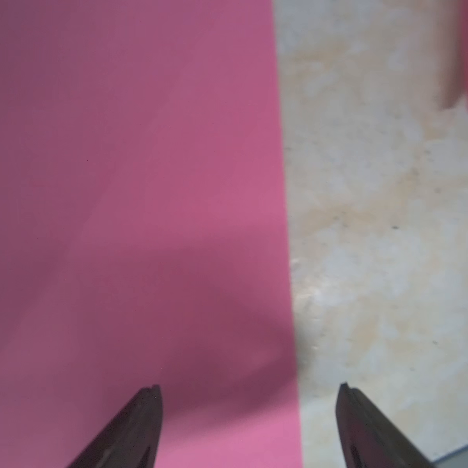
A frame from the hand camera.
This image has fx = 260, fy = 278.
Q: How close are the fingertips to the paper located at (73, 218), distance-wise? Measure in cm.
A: 7.9 cm
